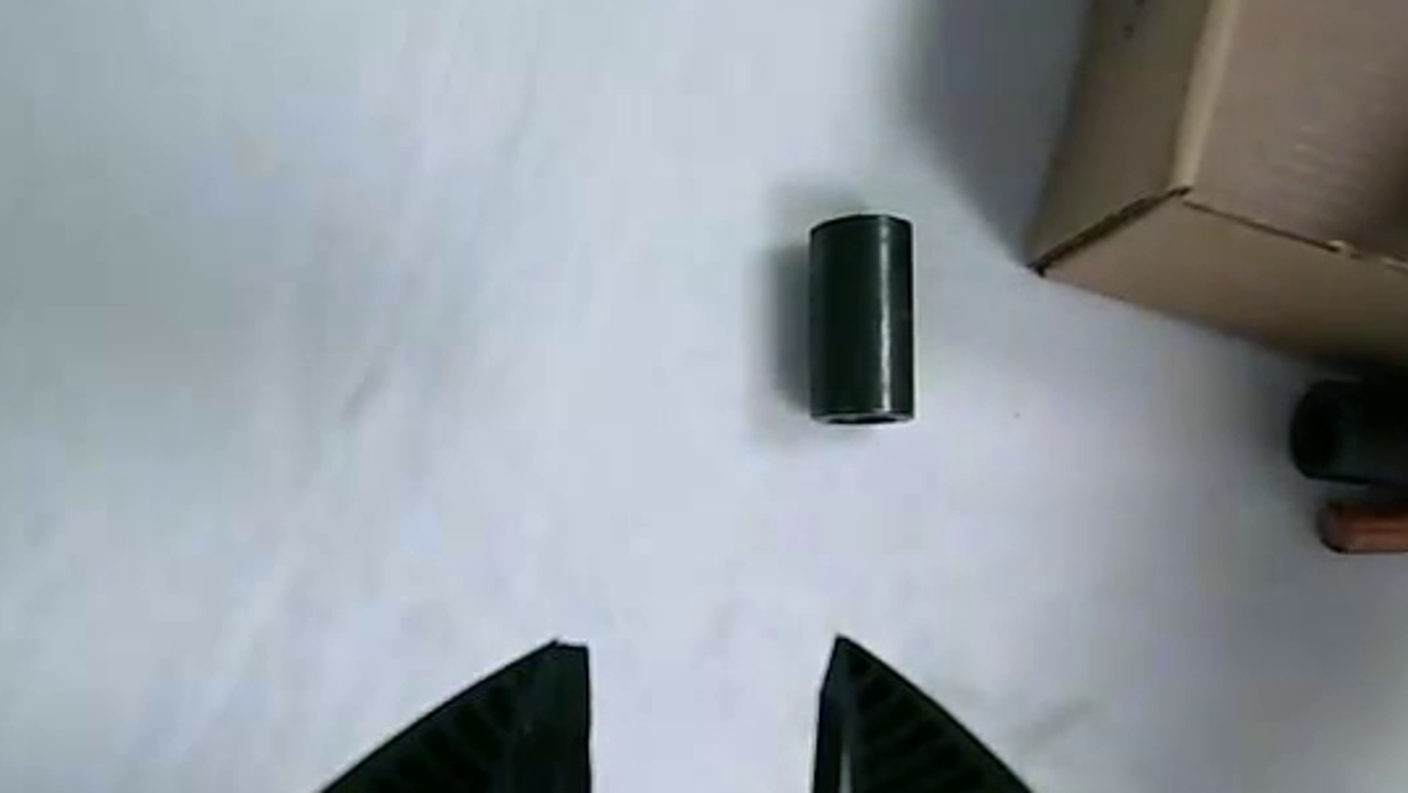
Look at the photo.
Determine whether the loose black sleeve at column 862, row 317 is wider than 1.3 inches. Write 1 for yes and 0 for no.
0
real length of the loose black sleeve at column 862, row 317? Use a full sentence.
Based on the photo, the length of the loose black sleeve at column 862, row 317 is estimated at 1.5 inches.
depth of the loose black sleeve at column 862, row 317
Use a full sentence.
Looking through the camera, the loose black sleeve at column 862, row 317 is about 8.3 inches away.
